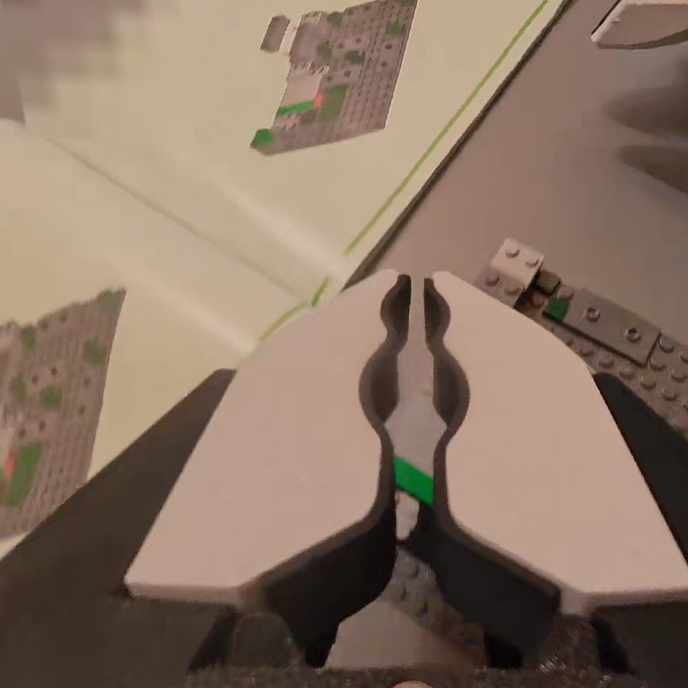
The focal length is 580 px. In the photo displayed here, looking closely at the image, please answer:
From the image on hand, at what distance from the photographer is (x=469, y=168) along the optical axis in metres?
0.239

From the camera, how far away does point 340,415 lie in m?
0.088

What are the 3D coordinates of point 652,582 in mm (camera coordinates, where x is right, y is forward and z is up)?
(35, 61, -26)

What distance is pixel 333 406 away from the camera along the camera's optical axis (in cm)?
8.9

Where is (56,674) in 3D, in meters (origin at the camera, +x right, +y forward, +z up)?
(-0.026, 0.061, -0.031)

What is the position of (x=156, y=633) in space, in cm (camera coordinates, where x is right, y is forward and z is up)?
(-1.8, 6.3, -2.9)

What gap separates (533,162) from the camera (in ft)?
0.768

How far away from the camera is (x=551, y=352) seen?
0.096m

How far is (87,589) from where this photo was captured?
6.8cm

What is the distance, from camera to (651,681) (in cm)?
5.4

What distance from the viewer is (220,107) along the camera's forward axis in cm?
27.0

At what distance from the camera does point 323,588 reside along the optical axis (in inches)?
2.76
